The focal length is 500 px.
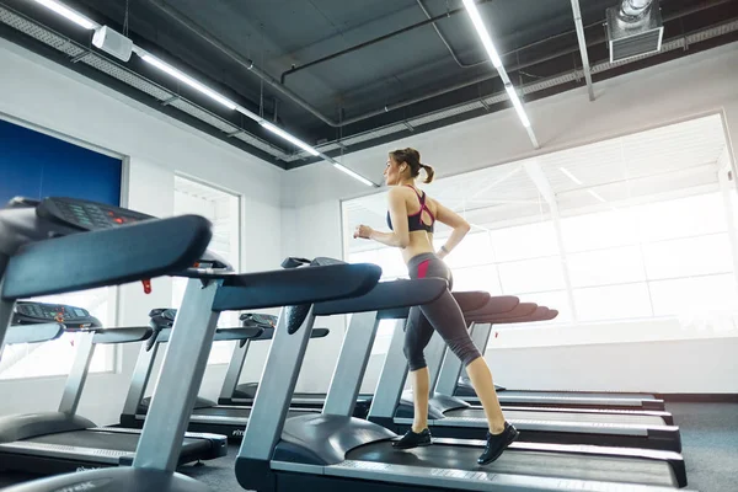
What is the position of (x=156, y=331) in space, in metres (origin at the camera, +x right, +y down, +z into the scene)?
(-1.22, 0.49, 2.90)

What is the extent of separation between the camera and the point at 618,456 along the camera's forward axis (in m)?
2.29

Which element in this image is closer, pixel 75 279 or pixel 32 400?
pixel 75 279

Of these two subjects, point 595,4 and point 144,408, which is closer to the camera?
point 144,408

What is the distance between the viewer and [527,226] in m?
11.3

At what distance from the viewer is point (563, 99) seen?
584 cm

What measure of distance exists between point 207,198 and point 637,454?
784 cm

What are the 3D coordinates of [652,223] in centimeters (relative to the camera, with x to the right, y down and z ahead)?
(556, -45, 990)

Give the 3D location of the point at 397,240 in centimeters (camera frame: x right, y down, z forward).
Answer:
(14, -3, 239)

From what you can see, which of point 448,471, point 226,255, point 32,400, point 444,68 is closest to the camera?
point 448,471

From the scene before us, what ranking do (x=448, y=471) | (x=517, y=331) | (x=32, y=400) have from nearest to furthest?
(x=448, y=471) < (x=32, y=400) < (x=517, y=331)

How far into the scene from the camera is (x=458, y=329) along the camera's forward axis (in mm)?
2170

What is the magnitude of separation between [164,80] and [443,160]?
3389 mm

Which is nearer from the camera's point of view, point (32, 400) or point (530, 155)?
point (32, 400)

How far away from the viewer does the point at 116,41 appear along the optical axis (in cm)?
374

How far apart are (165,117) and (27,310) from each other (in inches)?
150

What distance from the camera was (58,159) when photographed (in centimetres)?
472

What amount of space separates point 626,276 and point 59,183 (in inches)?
400

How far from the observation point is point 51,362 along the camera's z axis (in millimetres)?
4699

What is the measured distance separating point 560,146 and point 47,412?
5435mm

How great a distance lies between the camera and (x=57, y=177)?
15.3ft

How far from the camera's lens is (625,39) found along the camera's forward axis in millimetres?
4297

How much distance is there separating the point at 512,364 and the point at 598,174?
4.56 metres
